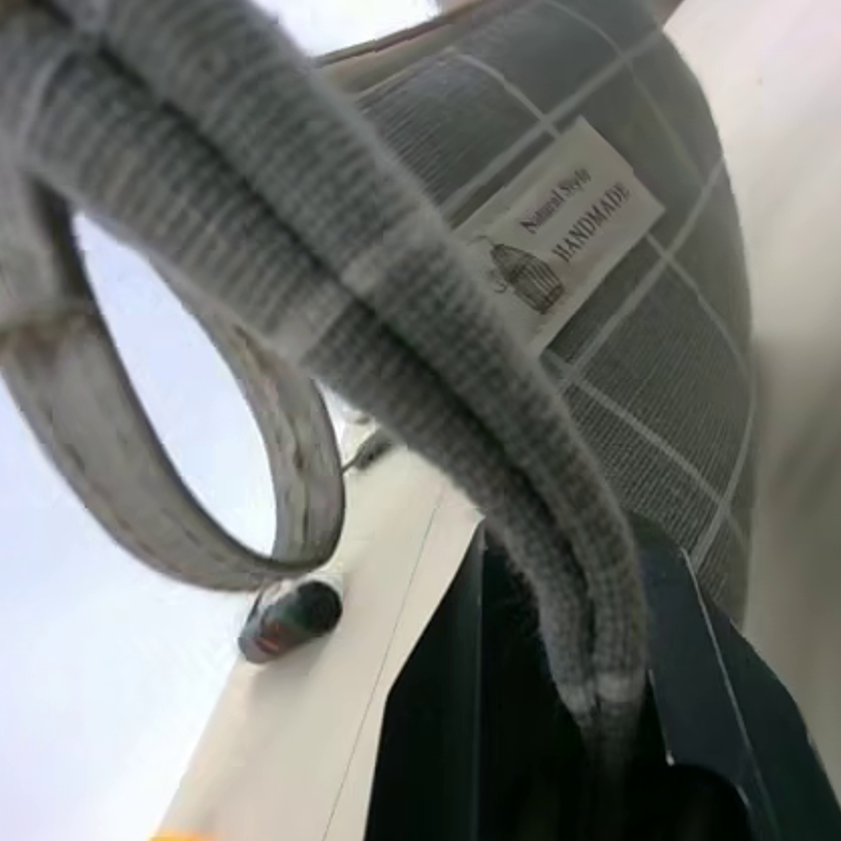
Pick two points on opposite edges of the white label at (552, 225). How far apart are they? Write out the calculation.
True size: about 2.1 cm
Edges: (513, 182), (604, 280)
Apparent size = sqrt((604 - 513)^2 + (280 - 182)^2) = 134 px
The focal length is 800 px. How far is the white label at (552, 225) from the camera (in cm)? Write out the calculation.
Distance = focal length * true size / apparent size = 800 * 2.1 / 134 = 12.5 cm
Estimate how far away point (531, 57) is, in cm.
13.4
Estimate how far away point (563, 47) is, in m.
0.14
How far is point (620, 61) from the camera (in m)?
0.15
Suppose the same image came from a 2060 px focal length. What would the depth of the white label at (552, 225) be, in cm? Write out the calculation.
Distance = focal length * true size / apparent size = 2060 * 2.1 / 134 = 32.3 cm
